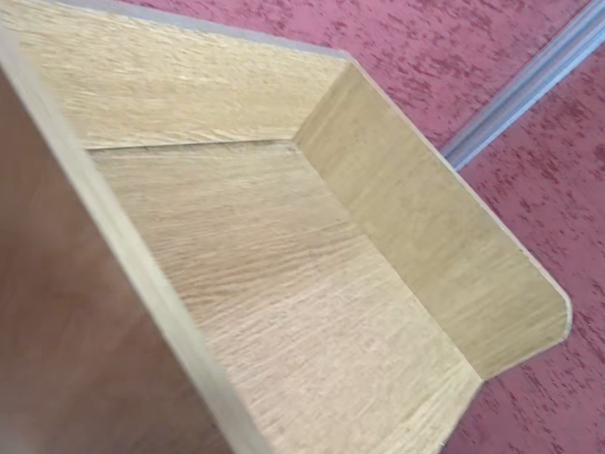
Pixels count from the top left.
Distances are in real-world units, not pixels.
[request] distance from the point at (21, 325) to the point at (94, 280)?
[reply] 60mm
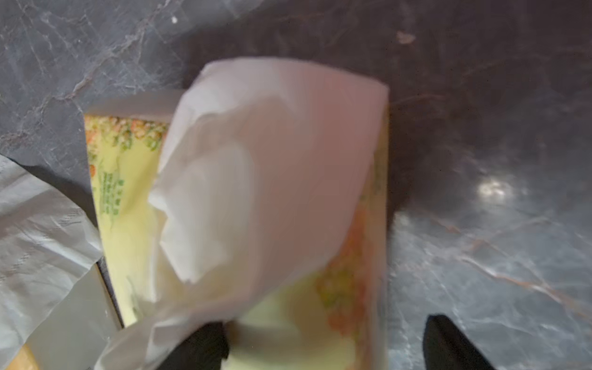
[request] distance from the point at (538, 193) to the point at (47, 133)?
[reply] 239mm
